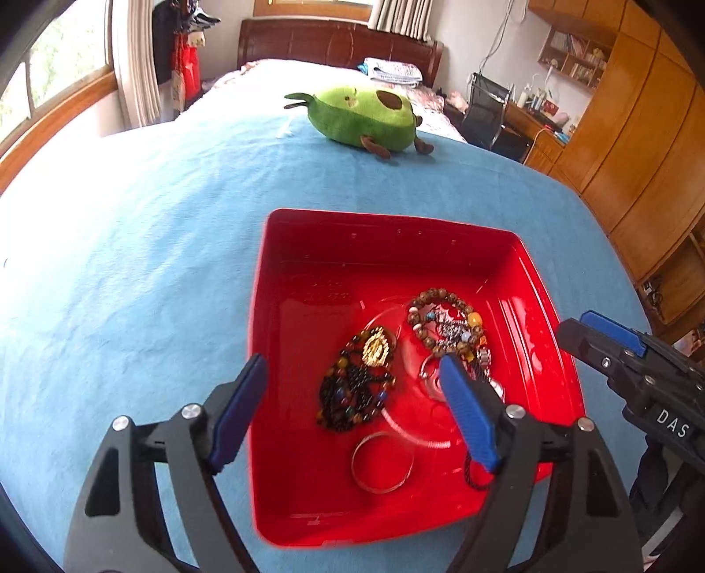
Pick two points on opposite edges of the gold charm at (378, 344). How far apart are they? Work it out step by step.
Real size: about 3.1 cm
Endpoints: (369, 367), (384, 331)
Size in pixels = sqrt((384 - 369)^2 + (367 - 331)^2) = 39 px
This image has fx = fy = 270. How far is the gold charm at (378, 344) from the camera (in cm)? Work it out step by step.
Distance from the camera = focal length * real size / size in pixels = 270 * 3.1 / 39 = 21.5 cm
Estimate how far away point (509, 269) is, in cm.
26.8
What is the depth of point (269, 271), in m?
0.213
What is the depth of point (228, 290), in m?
0.231
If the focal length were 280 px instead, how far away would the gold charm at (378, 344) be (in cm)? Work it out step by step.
Distance from the camera = focal length * real size / size in pixels = 280 * 3.1 / 39 = 22.3 cm
